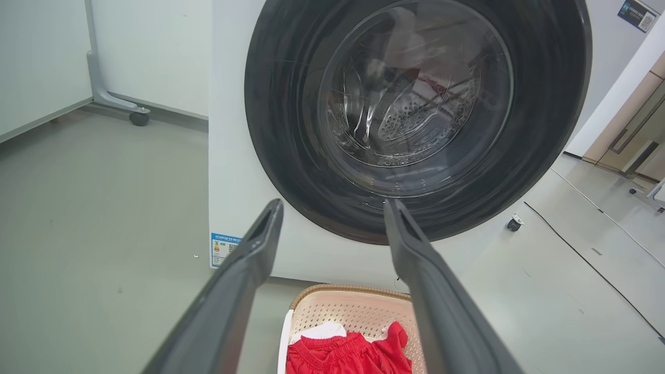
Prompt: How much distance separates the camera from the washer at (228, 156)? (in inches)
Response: 16.7 inches

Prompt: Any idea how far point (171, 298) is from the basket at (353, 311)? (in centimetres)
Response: 38.0 centimetres

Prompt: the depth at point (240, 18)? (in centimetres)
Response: 30.9 centimetres

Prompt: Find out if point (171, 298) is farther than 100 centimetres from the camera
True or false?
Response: False

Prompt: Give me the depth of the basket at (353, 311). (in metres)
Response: 0.511 metres

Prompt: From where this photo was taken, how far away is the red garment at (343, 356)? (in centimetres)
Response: 45.4 centimetres

